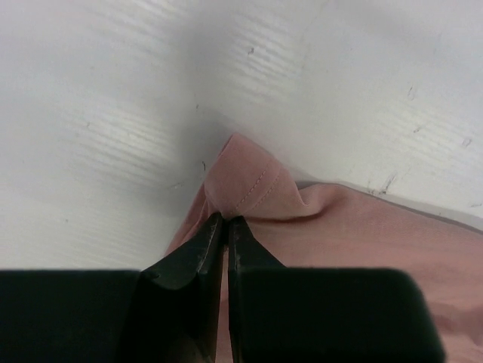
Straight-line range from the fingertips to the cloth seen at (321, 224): 5.1 centimeters.
